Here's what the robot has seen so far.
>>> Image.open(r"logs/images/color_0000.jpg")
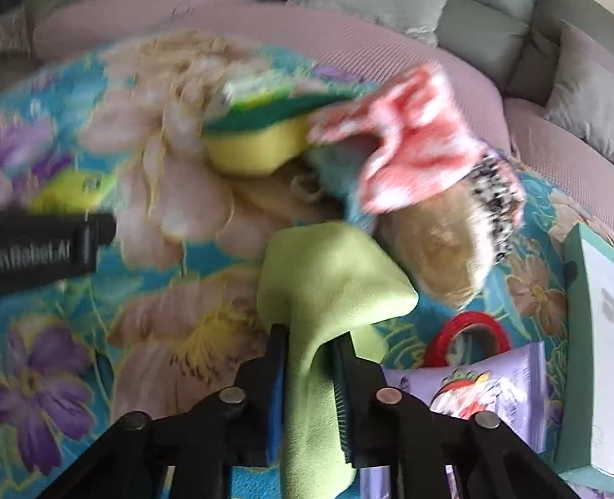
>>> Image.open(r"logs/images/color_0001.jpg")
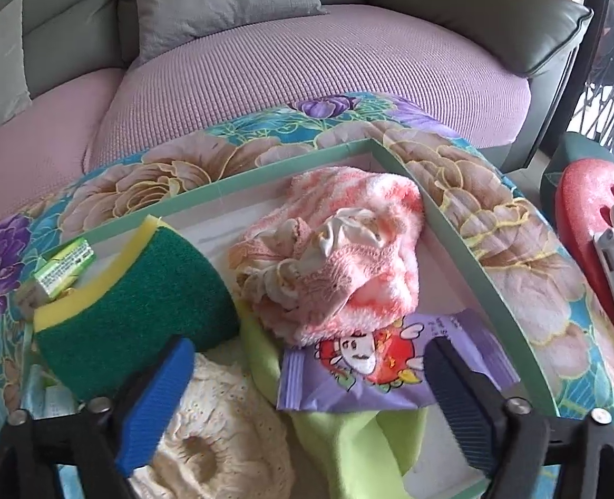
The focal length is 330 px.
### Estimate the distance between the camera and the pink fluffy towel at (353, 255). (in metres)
about 0.130 metres

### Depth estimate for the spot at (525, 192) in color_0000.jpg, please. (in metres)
about 0.289 metres

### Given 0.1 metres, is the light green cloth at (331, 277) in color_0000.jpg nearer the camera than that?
no

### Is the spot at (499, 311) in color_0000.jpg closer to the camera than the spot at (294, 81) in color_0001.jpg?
yes

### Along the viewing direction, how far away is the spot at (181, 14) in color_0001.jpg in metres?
about 0.500 metres

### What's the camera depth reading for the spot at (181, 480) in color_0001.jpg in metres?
about 0.101 metres

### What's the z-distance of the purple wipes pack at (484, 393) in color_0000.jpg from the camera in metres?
about 0.121 metres

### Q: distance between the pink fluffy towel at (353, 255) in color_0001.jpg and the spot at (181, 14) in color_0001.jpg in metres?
about 0.668 metres

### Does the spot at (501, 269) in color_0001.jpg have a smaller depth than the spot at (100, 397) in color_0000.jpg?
no

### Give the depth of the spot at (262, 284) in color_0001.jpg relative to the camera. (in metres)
about 0.152 metres

